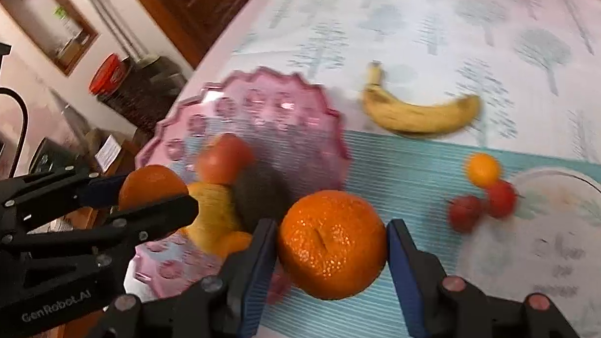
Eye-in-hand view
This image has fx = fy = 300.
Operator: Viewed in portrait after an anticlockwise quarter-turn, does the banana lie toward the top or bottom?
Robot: top
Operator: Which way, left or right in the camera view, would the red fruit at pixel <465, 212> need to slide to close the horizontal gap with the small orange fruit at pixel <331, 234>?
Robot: left
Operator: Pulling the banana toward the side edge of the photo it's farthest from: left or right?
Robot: left
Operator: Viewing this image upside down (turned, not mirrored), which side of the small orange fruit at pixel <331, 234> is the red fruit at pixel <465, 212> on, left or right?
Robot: left
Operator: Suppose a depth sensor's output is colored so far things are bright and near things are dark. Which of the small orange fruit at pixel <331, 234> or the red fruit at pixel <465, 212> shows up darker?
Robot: the small orange fruit
